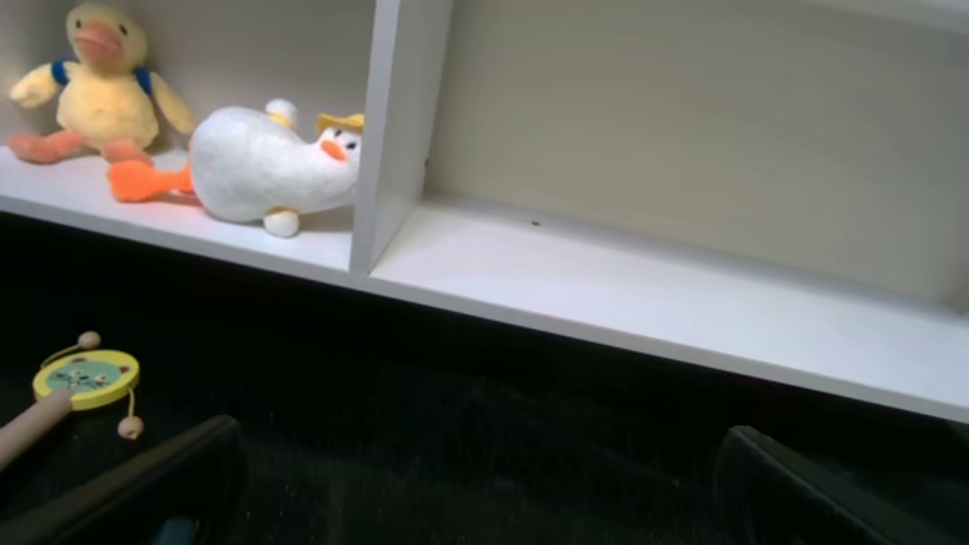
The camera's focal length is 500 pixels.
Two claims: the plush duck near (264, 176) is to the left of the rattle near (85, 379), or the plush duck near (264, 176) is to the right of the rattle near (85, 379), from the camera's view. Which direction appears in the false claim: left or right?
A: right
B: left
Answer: B
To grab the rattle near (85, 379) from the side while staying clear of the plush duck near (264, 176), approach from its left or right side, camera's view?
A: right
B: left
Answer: B
